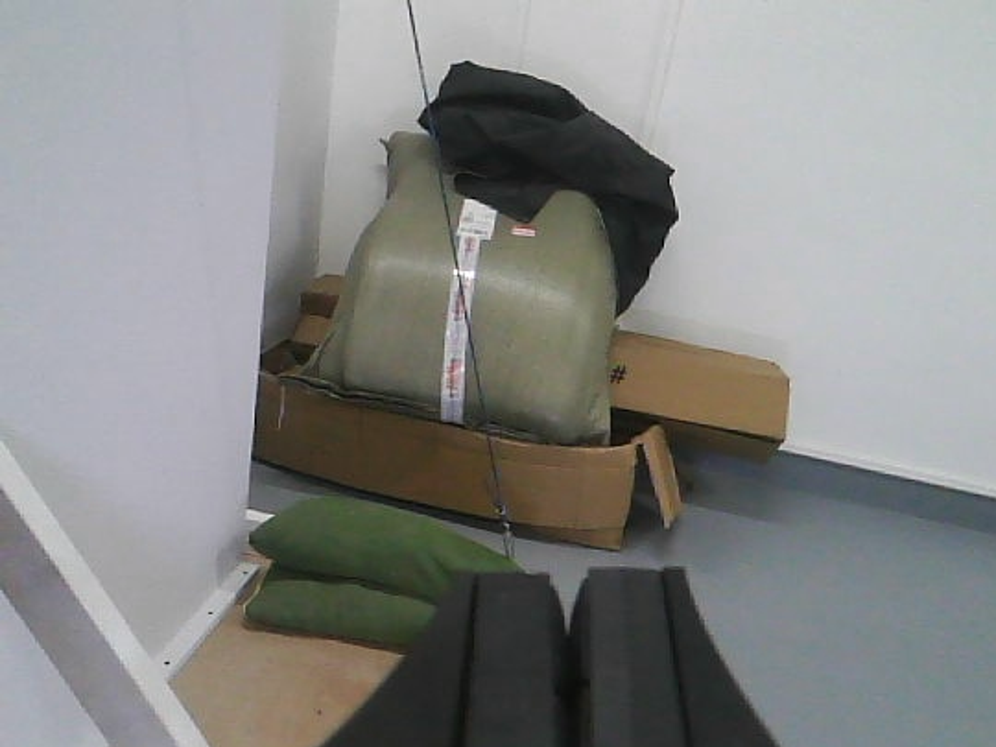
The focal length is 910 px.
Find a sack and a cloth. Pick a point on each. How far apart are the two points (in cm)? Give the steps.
Sack: pixel (489, 297), depth: about 186.2 cm
Cloth: pixel (556, 150), depth: about 199.6 cm
Difference in the image plane: about 36.2 cm
Depth difference = 199.6 - 186.2 = 13.4 cm
Total distance = sqrt(difference in the image plane^2 + depth difference^2) = sqrt(36.2^2 + 13.4^2) = 38.6 cm
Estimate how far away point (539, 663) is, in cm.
9.4
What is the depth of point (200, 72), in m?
1.131
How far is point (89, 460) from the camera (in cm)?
108.5
